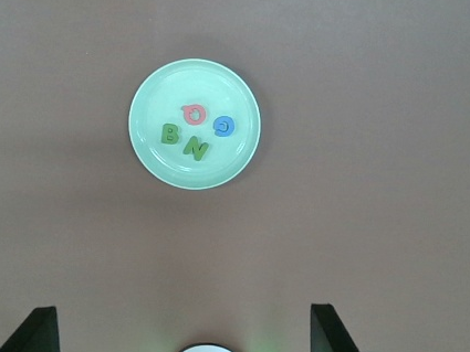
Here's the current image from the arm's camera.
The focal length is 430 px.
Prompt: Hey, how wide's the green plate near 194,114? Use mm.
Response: The span of the green plate near 194,114 from edge to edge is 198 mm.

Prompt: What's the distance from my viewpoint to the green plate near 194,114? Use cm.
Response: From the viewpoint of this photo, the green plate near 194,114 is 66.1 cm away.

